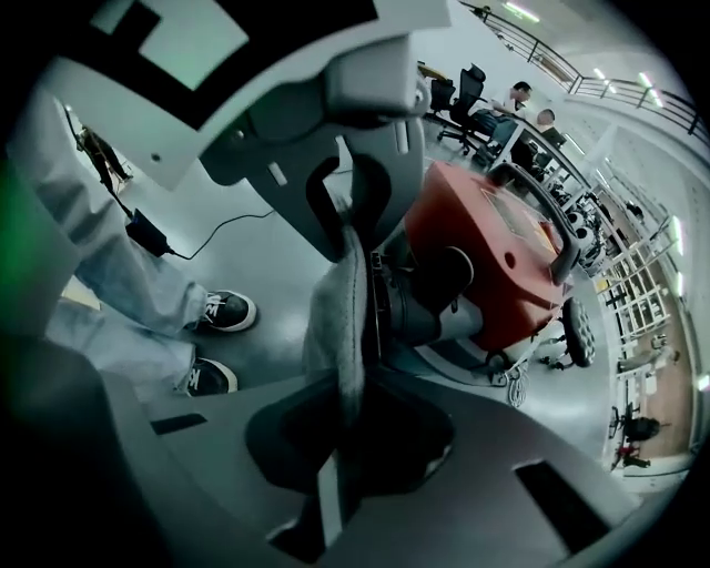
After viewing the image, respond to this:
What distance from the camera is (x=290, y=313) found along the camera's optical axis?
459mm

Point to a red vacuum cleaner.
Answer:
(488,233)

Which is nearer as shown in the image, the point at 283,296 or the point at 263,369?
the point at 263,369

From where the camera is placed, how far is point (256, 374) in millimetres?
374

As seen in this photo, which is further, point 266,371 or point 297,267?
point 297,267

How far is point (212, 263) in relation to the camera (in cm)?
48.6

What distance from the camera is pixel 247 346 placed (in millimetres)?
401

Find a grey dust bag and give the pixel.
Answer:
(340,298)

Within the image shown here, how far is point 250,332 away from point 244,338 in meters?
0.025

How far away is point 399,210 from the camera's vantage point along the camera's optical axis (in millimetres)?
87

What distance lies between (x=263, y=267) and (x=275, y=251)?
0.239 feet

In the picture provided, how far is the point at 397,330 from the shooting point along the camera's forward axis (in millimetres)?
93

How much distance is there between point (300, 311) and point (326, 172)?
17.44 inches

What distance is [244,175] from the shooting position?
56 millimetres

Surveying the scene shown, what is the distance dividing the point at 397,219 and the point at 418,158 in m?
0.035

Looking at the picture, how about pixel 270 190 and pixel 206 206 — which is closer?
pixel 270 190

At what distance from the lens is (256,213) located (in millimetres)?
601

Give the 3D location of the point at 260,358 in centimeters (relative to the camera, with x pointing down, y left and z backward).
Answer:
(20.4, 26.0, -39.3)

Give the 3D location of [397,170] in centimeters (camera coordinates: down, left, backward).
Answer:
(-5.2, -1.9, -6.7)
